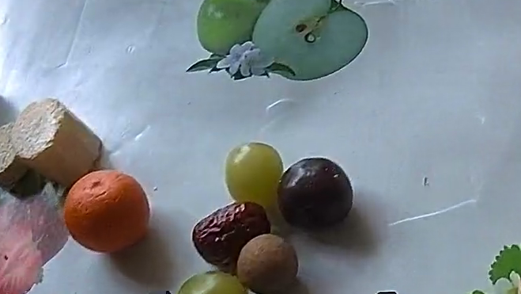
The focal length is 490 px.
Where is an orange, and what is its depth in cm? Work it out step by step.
Pixel: (106, 205)
Opposite edges: (106, 170), (106, 252)
Span in the image = 252 - 170 = 82 px
Physical span ≈ 3.3 cm
Depth = focal length × physical span / span in the image = 490 × 3.3 / 82 = 19.7 cm
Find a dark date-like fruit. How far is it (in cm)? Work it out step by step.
Pixel: (317, 194)
Opposite edges: (277, 194), (352, 194)
Span in the image = 352 - 277 = 75 px
Physical span ≈ 2.7 cm
Depth = focal length × physical span / span in the image = 490 × 2.7 / 75 = 17.6 cm
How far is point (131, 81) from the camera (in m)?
0.249
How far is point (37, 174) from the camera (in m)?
0.235
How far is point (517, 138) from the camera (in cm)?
18.5
